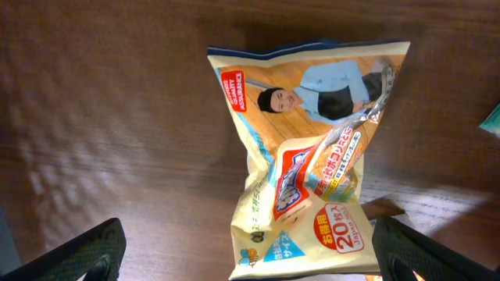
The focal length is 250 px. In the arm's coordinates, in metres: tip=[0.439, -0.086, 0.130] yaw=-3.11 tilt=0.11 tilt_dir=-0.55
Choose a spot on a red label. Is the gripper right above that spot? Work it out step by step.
Red label: at (231, 77)
Where the gripper would land: (260, 142)
Gap right in the image ≈ -0.022 m
Gap up in the image ≈ 0.041 m
Image right, in the arm's axes = (cos(yaw), sin(yaw)) = (cos(-3.11), sin(-3.11)) = (-1.000, -0.032)
Image up, in the arm's axes = (-sin(yaw), cos(yaw)) = (0.032, -1.000)
Move = gap right × image right + gap up × image up = -0.022 × (-1.000, -0.032) + 0.041 × (0.032, -1.000) = (0.023, -0.040) m
Target = tip + move = (0.439, -0.086) + (0.023, -0.040) = (0.462, -0.126) m
Distance to move = √(0.023² + (-0.040)²) = 0.046 m
Lined up (within 0.02 m)? 0.046 ≥ 0.02, so no
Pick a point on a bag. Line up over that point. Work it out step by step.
Bag: at (306, 90)
Where the gripper would land: (260, 142)
Gap right in the image ≈ 0.029 m
Gap up in the image ≈ 0.034 m
Image right, in the arm's axes = (cos(yaw), sin(yaw)) = (cos(-3.11), sin(-3.11)) = (-1.000, -0.032)
Image up, in the arm's axes = (-sin(yaw), cos(yaw)) = (0.032, -1.000)
Move = gap right × image right + gap up × image up = 0.029 × (-1.000, -0.032) + 0.034 × (0.032, -1.000) = (-0.028, -0.035) m
Target = tip + move = (0.439, -0.086) + (-0.028, -0.035) = (0.411, -0.121) m
Distance to move = √((-0.028)² + (-0.035)²) = 0.045 m
Lined up to begin with (within 0.02 m)? 0.045 ≥ 0.02, so no
